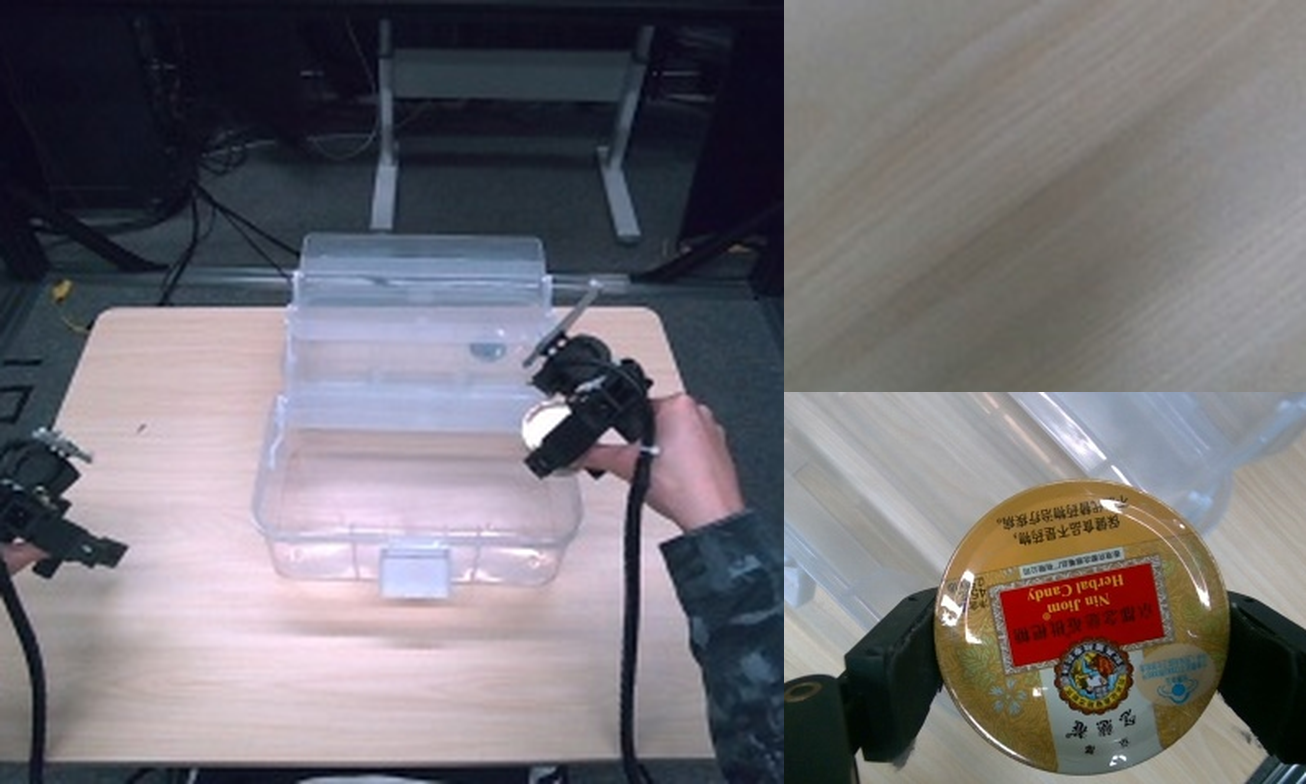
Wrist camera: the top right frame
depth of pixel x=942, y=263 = 17 cm.
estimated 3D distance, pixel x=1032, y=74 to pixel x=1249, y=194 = 6 cm.
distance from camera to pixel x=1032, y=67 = 17 cm.
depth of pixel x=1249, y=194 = 18 cm.
